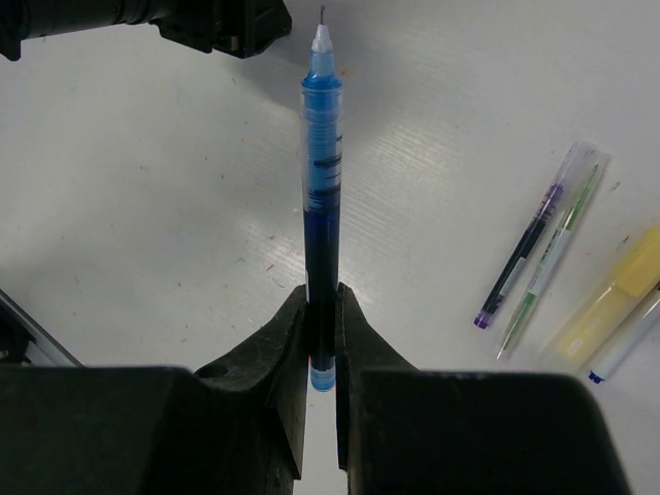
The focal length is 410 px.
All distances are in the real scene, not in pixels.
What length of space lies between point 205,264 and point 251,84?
17.2 centimetres

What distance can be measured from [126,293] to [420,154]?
0.34m

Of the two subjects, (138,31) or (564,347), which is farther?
(138,31)

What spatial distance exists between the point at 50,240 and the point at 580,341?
1.795 feet

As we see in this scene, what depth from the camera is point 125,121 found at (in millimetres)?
421

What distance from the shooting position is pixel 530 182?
281 mm

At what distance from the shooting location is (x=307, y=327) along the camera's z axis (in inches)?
4.14

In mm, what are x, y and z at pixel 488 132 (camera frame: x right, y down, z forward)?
(108, -81, 290)

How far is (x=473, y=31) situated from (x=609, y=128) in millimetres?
115

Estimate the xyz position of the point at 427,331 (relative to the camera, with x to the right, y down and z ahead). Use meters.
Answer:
(0.069, 0.066, 0.312)

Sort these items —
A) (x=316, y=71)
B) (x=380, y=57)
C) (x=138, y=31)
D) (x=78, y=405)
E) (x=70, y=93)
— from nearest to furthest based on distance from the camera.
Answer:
(x=78, y=405), (x=316, y=71), (x=380, y=57), (x=138, y=31), (x=70, y=93)

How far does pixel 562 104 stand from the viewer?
0.27 metres

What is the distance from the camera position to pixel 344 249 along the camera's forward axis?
13.18 inches

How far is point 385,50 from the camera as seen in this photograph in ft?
1.04

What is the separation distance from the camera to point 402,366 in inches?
3.09

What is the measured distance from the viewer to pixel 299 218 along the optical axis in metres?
0.35

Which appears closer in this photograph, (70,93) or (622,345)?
(622,345)

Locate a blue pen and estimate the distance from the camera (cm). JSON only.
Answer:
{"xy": [321, 155], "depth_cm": 9.1}
